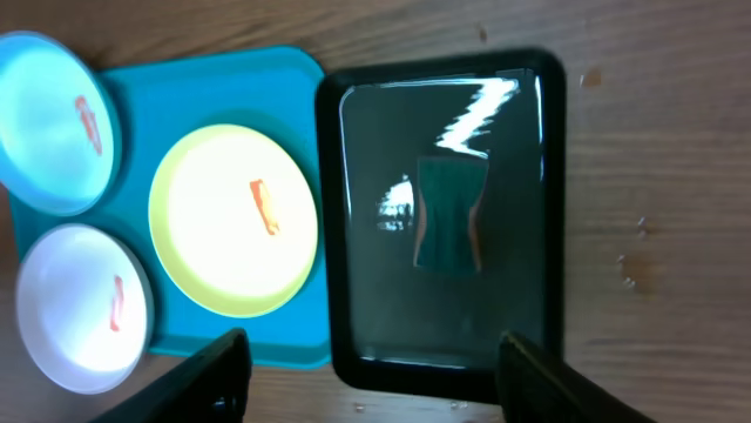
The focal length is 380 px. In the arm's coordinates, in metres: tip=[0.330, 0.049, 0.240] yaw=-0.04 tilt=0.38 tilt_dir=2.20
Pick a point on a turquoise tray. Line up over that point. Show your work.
Turquoise tray: at (249, 88)
Where the gripper would land: (441, 214)
Error right in the image ≈ -0.186 m
Error up in the image ≈ 0.114 m
Image right, in the arm's axes = (cos(yaw), sin(yaw)) = (cos(-0.04), sin(-0.04)) = (0.999, -0.040)
Image up, in the arm's axes = (-sin(yaw), cos(yaw)) = (0.040, 0.999)
Move = error right * image right + error up * image up = -0.186 * (0.999, -0.040) + 0.114 * (0.040, 0.999) = (-0.181, 0.121) m
Goal = tip + move = (0.330, 0.049) + (-0.181, 0.121) = (0.149, 0.170) m
Distance to move = sqrt((-0.181)^2 + 0.121^2) = 0.218 m
Lined up before moving (within 0.02 m)? 0.218 >= 0.02, so no
